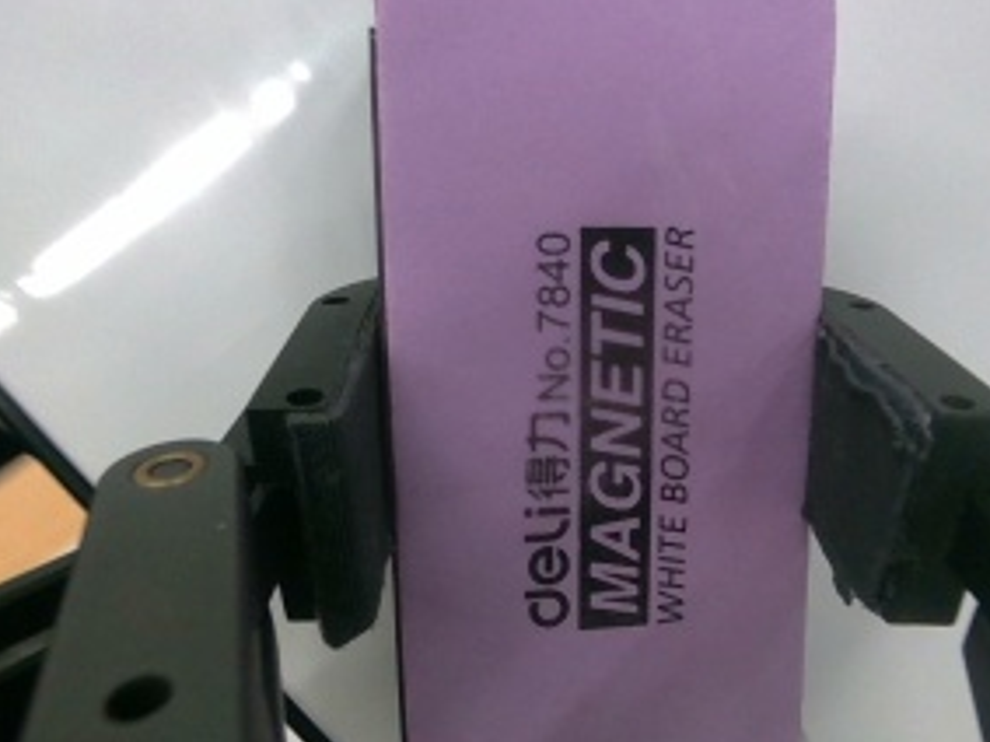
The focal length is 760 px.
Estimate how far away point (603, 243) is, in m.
0.092
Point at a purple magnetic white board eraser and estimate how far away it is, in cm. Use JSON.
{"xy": [606, 124], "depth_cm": 9.0}
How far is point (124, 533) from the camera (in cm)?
6.7
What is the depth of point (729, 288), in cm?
9.5
